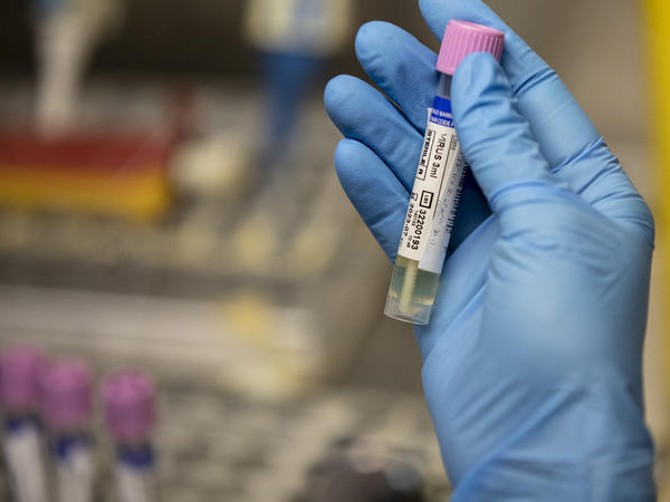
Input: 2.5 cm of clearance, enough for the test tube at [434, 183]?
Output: yep
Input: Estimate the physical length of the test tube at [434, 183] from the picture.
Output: approx. 9.3 cm
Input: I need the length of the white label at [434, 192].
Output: approx. 5.2 cm
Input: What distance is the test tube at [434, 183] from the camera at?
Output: approx. 36.1 cm
